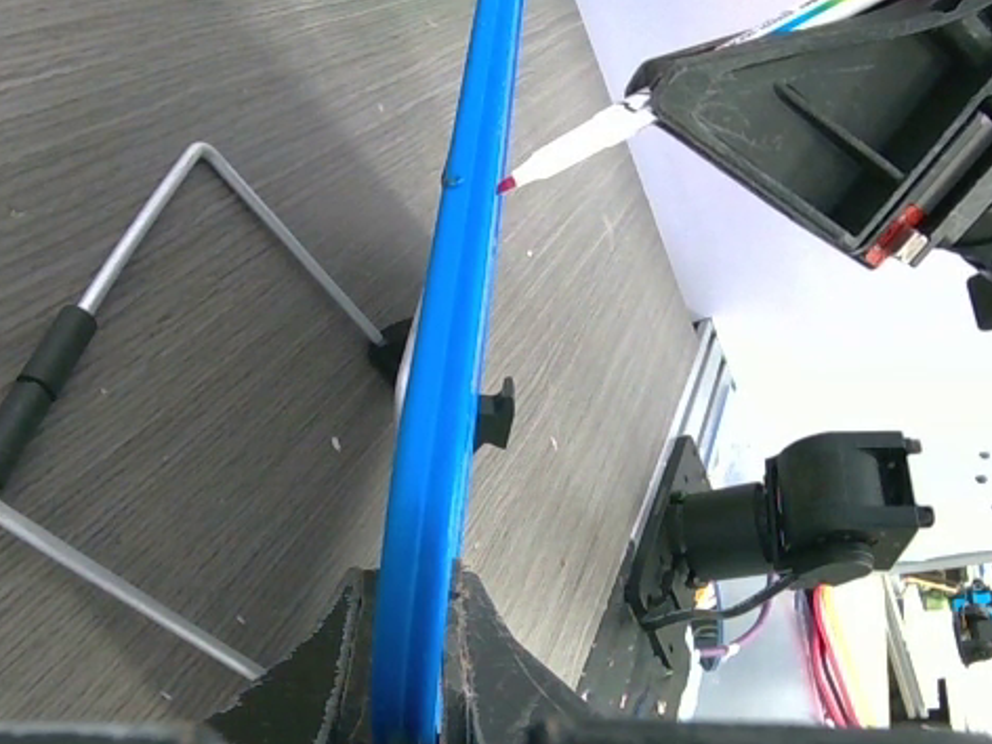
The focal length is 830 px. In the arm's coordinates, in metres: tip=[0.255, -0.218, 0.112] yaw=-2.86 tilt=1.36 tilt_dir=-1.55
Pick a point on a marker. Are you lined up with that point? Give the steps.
Marker: pixel (625, 118)
Where the gripper would land if lowered vertically: (90, 646)
Gap right in the image ≈ 0.070 m
Gap up in the image ≈ 0.149 m
Image right, in the arm's axes = (cos(yaw), sin(yaw)) = (cos(-2.86), sin(-2.86)) = (-0.961, -0.278)
Image up, in the arm's axes = (-sin(yaw), cos(yaw)) = (0.278, -0.961)
Move = gap right × image right + gap up × image up = 0.070 × (-0.961, -0.278) + 0.149 × (0.278, -0.961) = (-0.026, -0.163) m
Goal = tip + move = (0.255, -0.218) + (-0.026, -0.163) = (0.229, -0.381) m
Length of the move = √((-0.026)² + (-0.163)²) = 0.165 m
Lined up (within 0.02 m)? 0.165 ≥ 0.02, so no
